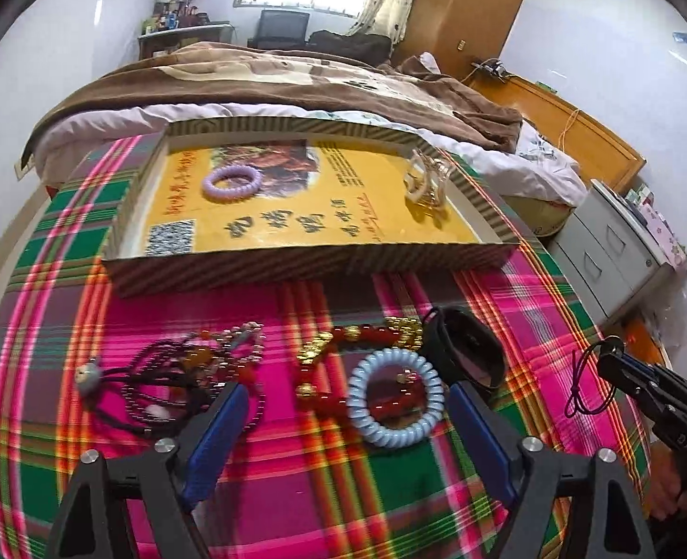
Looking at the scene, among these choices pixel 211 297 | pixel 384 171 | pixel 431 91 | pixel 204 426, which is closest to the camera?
pixel 204 426

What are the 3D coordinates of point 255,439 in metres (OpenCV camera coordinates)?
(-0.042, 0.075, 0.120)

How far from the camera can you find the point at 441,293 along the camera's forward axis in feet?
0.708

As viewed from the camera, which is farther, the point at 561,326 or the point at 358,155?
the point at 358,155

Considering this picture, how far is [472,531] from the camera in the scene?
101 millimetres

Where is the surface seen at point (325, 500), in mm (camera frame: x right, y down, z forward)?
(-9, 101, 106)

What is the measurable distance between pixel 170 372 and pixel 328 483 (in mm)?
91

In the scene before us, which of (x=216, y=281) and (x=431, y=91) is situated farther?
(x=431, y=91)

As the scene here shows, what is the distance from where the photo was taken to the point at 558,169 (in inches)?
35.25

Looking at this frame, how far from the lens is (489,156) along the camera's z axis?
2.470ft

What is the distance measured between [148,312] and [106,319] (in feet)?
0.102

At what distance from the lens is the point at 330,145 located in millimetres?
346

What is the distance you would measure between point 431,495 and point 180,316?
0.171m

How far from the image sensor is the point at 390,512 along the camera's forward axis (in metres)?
0.107

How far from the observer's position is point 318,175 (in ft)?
0.920

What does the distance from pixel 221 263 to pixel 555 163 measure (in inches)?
51.19

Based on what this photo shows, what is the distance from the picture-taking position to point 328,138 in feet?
1.124

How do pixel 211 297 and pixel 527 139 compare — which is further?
pixel 527 139

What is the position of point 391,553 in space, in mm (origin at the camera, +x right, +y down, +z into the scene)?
(22, 128, 91)

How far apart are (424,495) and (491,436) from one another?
0.076 metres

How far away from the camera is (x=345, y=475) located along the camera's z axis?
0.117 meters

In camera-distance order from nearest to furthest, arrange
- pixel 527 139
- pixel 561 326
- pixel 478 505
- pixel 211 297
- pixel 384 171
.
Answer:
pixel 478 505 → pixel 211 297 → pixel 561 326 → pixel 384 171 → pixel 527 139

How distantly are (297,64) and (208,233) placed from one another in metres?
1.147
